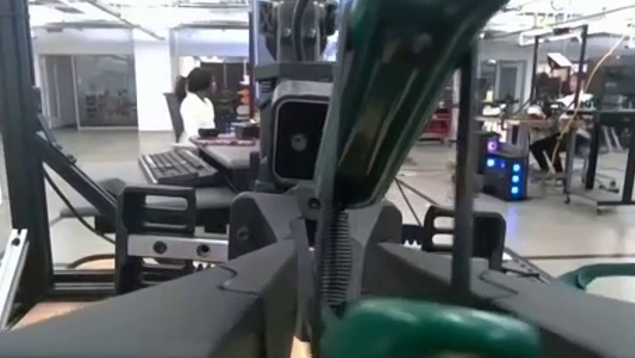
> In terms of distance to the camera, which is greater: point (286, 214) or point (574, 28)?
point (574, 28)
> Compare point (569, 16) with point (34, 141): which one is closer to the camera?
point (34, 141)
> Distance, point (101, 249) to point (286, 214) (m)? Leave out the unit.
0.73
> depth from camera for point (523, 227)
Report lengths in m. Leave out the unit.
3.92
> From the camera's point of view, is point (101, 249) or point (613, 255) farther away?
point (613, 255)
